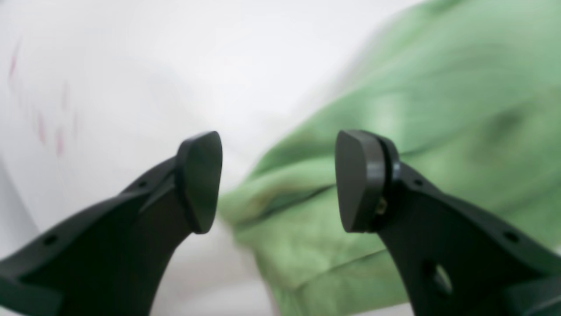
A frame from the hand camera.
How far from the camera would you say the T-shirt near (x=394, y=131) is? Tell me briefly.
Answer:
The distance between the lens and the T-shirt near (x=394, y=131) is 17.8 cm.
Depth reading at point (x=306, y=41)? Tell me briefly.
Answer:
In this image, the depth of point (x=306, y=41) is roughly 18.4 cm.
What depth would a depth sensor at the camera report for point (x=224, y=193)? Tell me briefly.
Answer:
From where the picture was taken, point (x=224, y=193) is about 24.2 cm away.
